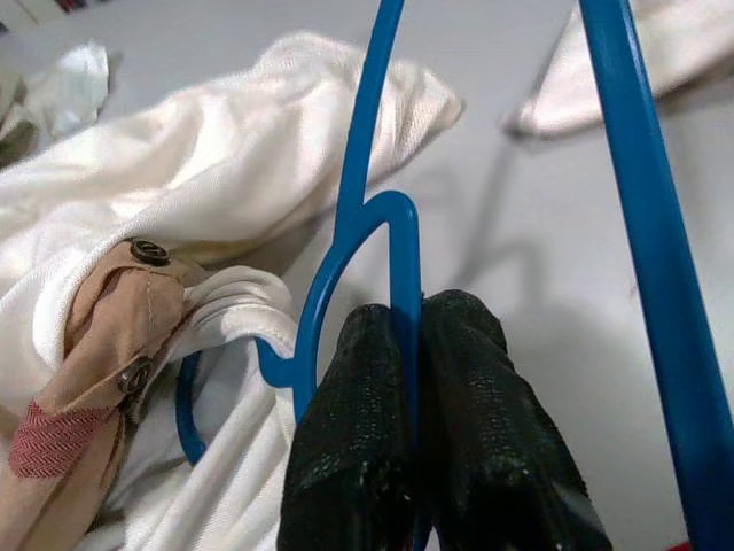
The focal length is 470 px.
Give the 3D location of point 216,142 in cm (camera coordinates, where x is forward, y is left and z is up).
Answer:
(23.4, 7.7, 6.5)

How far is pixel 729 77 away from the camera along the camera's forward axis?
18.2cm

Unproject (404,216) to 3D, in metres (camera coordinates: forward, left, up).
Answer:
(0.100, -0.008, 0.012)

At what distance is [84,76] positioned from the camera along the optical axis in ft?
1.377

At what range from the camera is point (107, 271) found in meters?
0.132

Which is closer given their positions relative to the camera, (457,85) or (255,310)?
(255,310)

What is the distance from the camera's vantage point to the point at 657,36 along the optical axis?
7.66 inches

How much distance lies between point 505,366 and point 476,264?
11.2 cm

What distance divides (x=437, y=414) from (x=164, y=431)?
120 millimetres

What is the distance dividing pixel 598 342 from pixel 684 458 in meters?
0.084

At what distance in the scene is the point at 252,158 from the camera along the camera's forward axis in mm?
197

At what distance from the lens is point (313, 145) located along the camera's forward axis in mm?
217

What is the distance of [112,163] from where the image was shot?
0.808 ft

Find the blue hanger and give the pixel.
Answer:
[368, 218]

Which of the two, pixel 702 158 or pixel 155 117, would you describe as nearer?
pixel 702 158

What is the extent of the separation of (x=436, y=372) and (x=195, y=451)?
0.366 feet

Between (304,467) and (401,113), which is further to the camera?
(401,113)

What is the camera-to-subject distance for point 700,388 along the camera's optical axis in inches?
2.58
